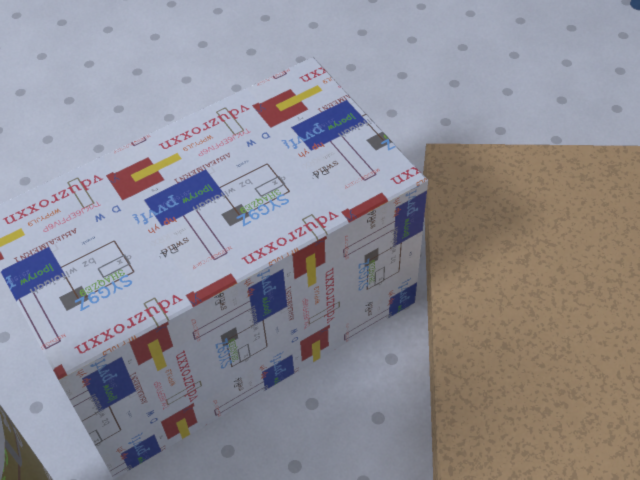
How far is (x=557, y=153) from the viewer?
1.244 feet

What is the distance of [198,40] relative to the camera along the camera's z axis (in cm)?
45.4

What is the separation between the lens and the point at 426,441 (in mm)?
331

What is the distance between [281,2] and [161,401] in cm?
24.0

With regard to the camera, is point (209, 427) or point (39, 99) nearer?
point (209, 427)

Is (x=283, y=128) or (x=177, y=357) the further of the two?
(x=283, y=128)

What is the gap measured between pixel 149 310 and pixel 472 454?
4.57 inches

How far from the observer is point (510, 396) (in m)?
0.317

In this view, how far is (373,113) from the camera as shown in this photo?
423 millimetres

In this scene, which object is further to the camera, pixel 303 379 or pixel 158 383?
pixel 303 379

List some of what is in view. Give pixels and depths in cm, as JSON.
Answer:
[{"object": "box", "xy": [214, 258], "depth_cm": 28.5}]

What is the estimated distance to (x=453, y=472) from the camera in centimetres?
30.2

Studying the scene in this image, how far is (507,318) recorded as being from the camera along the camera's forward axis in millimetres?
335

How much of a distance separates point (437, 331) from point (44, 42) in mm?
252

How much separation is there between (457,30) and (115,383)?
259 millimetres

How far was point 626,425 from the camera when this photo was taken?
1.017 ft

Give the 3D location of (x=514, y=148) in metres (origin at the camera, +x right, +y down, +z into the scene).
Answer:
(0.080, -0.037, 0.381)

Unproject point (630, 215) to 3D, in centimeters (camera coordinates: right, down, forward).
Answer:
(12.0, -0.9, 36.0)
